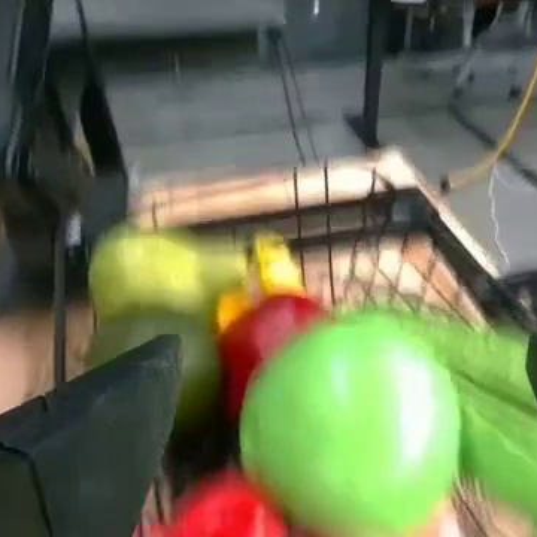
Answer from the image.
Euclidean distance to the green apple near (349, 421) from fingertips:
4.9cm
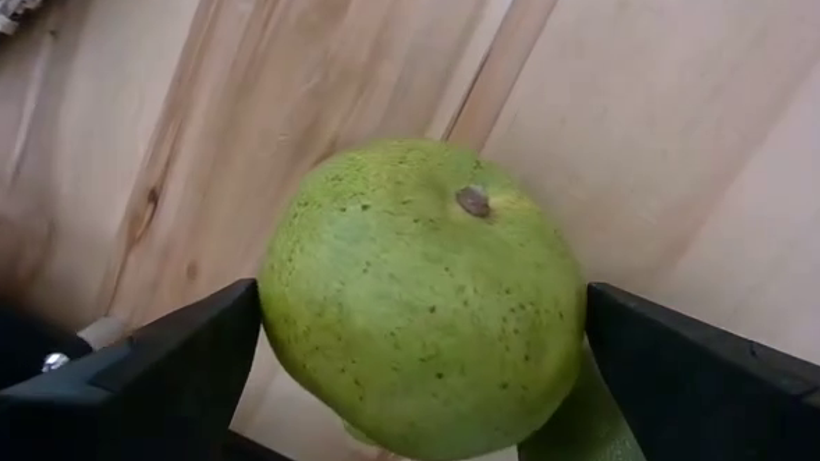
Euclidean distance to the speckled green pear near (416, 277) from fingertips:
3.1cm
